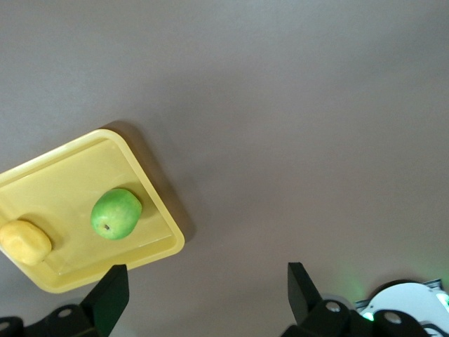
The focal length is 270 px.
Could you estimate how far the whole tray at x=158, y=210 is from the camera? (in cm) The depth is 50.0 cm.
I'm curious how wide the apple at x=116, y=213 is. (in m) 0.073 m or so.
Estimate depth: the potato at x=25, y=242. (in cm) Looks like 47.9 cm.
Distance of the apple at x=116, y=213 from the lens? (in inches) I'd estimate 16.8 in.
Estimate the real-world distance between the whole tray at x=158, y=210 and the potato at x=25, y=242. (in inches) ~9.4 in
